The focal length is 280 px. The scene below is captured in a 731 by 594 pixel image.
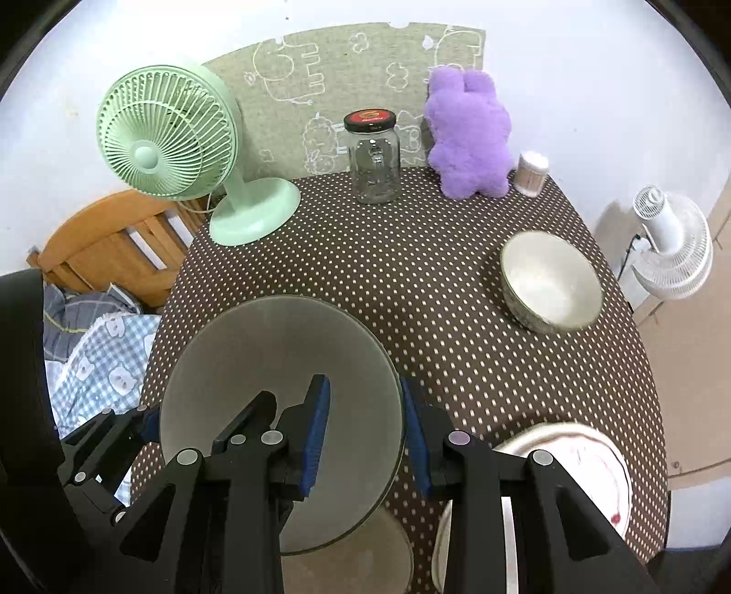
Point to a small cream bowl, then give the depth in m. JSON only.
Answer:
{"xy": [548, 283], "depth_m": 0.275}

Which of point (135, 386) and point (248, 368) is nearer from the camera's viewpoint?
point (248, 368)

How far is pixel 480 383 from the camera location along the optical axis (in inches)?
10.09

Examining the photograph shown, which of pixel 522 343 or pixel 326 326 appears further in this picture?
pixel 522 343

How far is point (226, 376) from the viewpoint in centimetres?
14.2

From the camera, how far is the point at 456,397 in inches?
9.97

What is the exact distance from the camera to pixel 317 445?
83 mm

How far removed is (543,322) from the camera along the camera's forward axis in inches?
8.41

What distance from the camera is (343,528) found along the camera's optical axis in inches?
3.31

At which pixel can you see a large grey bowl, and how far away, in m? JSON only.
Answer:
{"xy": [274, 347], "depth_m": 0.148}

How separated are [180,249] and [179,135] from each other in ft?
1.53

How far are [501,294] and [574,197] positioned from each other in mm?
466

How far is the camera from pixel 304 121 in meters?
0.39

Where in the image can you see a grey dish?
(361,548)

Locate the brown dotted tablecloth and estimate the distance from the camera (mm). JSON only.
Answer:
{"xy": [411, 283], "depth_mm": 326}

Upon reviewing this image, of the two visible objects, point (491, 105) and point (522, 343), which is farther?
point (491, 105)

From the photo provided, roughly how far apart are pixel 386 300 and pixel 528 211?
29.3cm

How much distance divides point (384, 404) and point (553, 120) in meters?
0.58

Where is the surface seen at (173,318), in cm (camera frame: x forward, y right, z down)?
(34.0, -27.3, 1.0)

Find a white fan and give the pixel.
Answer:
[672,247]

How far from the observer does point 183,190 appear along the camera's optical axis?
27.9 cm

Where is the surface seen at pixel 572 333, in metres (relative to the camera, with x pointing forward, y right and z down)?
(0.267, 0.249, 0.026)
